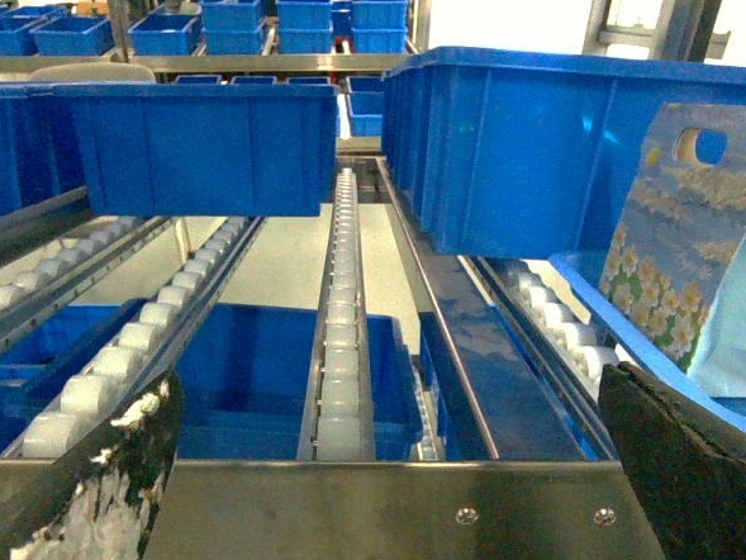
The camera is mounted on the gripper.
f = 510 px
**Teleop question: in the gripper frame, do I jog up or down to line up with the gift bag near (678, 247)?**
down

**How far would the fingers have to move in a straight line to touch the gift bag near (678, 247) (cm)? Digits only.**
26.9

